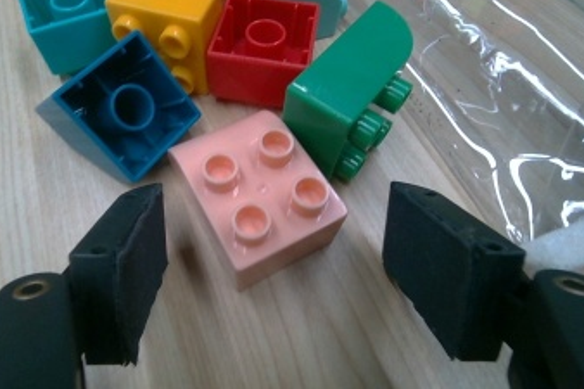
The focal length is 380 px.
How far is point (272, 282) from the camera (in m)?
0.10
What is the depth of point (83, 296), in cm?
6.4
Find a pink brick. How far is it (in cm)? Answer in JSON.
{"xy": [270, 203], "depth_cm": 9.4}
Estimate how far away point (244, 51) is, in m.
0.13
